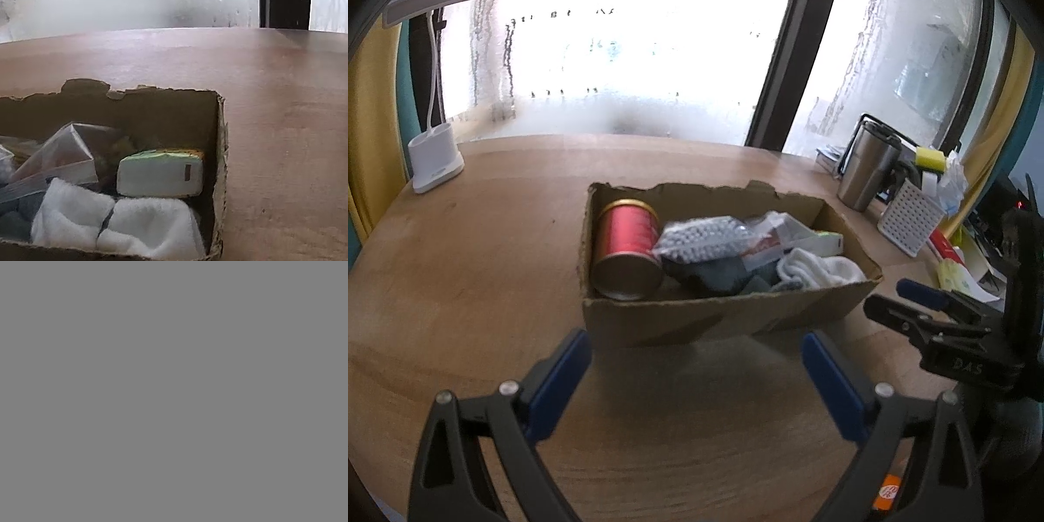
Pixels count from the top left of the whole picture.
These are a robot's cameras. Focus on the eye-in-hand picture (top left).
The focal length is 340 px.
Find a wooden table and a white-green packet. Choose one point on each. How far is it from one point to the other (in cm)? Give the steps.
Wooden table: pixel (336, 203), depth ≈ 21.6 cm
White-green packet: pixel (160, 172), depth ≈ 18.2 cm
Difference in the image plane ≈ 13.2 cm
Depth difference = 21.6 - 18.2 = 3.4 cm
Straight-line distance = sqrt(difference in the image plane^2 + depth difference^2) = sqrt(13.2^2 + 3.4^2) = 13.6 cm
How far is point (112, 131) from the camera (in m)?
0.217
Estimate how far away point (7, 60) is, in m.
0.475
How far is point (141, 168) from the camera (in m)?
0.184
